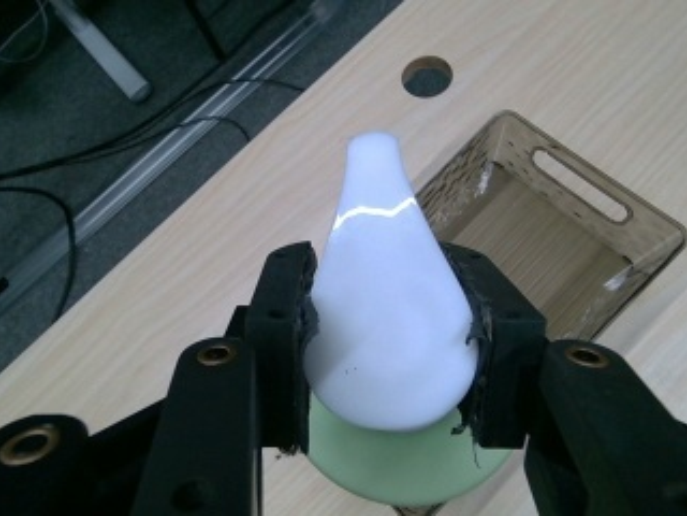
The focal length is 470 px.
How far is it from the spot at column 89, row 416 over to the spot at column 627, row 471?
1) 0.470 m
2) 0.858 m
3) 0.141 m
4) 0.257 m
1) 0.470 m

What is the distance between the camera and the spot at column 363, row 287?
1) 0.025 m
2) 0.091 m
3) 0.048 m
2) 0.091 m

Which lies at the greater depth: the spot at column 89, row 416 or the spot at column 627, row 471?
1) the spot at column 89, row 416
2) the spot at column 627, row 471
1) the spot at column 89, row 416

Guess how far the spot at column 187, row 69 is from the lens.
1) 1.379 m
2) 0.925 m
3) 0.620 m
1) 1.379 m

